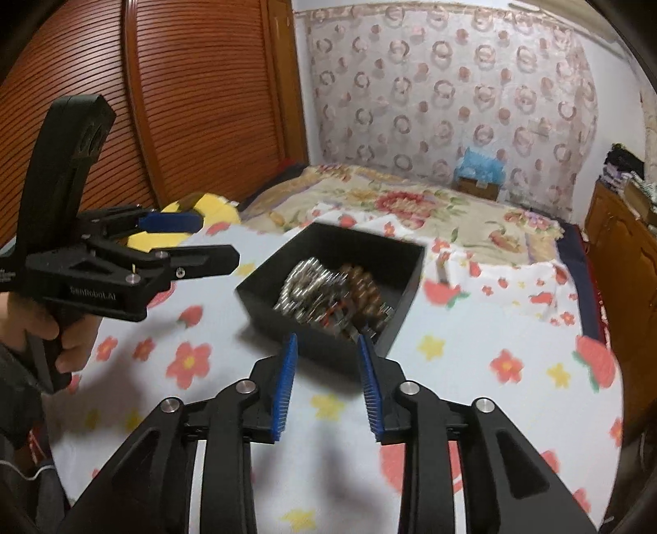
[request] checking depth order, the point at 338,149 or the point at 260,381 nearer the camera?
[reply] point at 260,381
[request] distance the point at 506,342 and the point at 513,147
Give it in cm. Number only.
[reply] 186.6
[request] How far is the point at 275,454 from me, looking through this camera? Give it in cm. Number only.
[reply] 14.9
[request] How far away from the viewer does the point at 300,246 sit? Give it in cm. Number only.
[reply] 26.7
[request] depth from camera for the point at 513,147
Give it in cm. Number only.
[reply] 126.7
